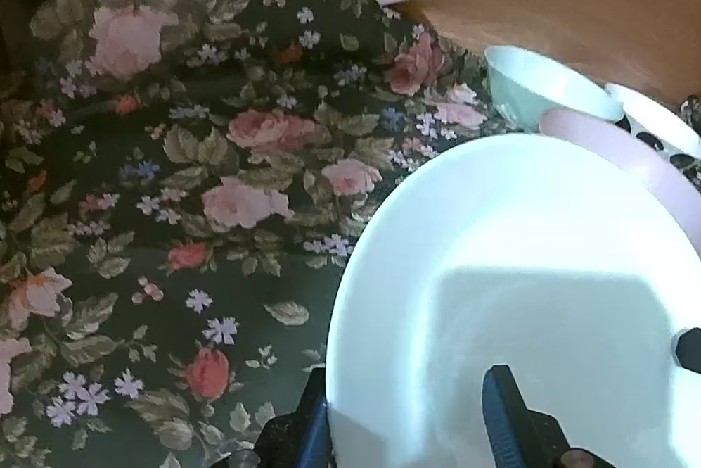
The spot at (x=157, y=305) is 0 millimeters above the table.
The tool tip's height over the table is 48 millimeters.
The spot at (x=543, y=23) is 77 millimeters above the table.
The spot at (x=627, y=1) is 144 millimeters above the table.
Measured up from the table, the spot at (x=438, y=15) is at 51 millimeters.
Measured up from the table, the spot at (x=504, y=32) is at 52 millimeters.
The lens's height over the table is 165 millimeters.
